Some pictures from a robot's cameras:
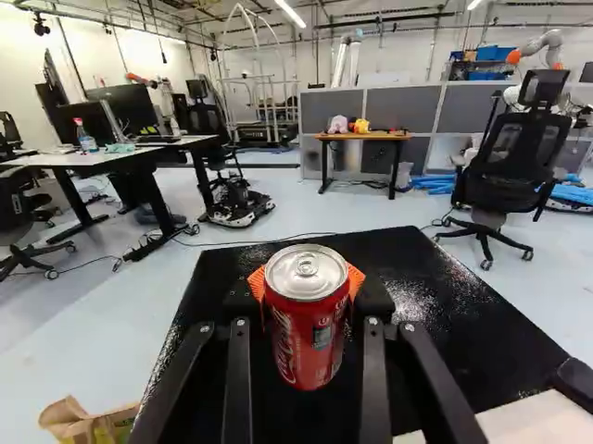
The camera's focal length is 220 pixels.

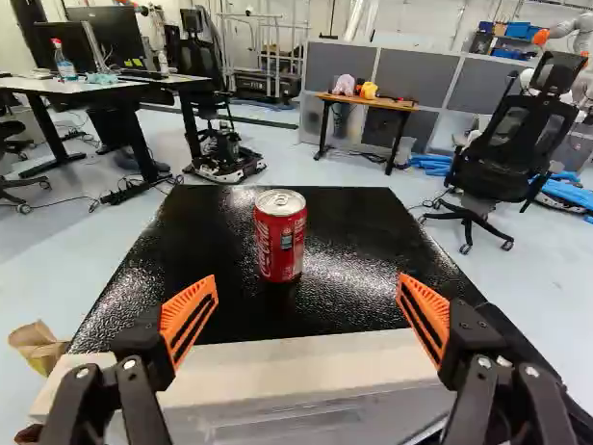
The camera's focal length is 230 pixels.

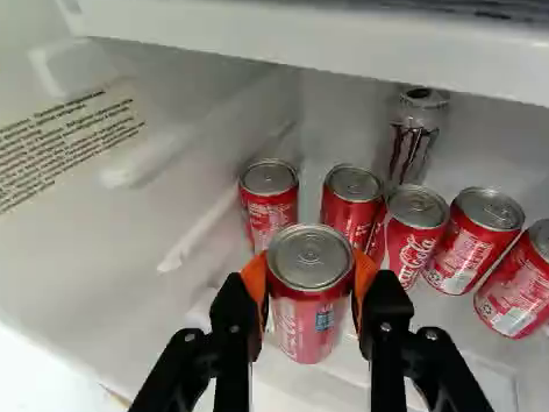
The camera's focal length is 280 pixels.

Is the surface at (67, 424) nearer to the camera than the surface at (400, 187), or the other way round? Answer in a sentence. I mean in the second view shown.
Looking at the surface at (400, 187) and the surface at (67, 424), the camera sits closer to the surface at (67, 424).
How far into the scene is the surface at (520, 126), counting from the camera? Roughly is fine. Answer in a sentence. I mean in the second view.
Judging by eye, the surface at (520, 126) is 1.2 meters from the camera.
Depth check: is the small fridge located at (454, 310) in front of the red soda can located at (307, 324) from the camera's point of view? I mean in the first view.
no
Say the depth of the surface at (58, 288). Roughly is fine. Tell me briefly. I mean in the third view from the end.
The depth of the surface at (58, 288) is 1.5 meters.
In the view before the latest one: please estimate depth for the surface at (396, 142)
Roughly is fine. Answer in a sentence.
In camera coordinates, the surface at (396, 142) has a depth of 2.6 meters.
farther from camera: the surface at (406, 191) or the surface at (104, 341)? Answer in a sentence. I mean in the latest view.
Comparing the surface at (104, 341) and the surface at (406, 191), the more distant object is the surface at (406, 191).
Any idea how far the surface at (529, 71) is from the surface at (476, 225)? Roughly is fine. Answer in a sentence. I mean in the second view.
The distance separating the surface at (529, 71) and the surface at (476, 225) is roughly 1.3 meters.
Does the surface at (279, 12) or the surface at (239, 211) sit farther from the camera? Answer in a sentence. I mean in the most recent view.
Between the surface at (279, 12) and the surface at (239, 211), the greater distance from the camera belongs to the surface at (239, 211).
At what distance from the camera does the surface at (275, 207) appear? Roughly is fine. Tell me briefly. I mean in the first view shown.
The surface at (275, 207) is at a depth of 2.6 meters.
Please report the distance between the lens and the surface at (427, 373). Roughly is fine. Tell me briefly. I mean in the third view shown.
The surface at (427, 373) is at a depth of 0.1 meters.
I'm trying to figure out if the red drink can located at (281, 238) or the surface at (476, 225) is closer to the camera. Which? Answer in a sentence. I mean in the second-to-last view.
Between the red drink can located at (281, 238) and the surface at (476, 225), the one that comes first in depth is the red drink can located at (281, 238).
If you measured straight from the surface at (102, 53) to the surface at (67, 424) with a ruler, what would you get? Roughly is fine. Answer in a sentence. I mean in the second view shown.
Taking depth into account, the surface at (102, 53) and the surface at (67, 424) are 2.5 meters apart.
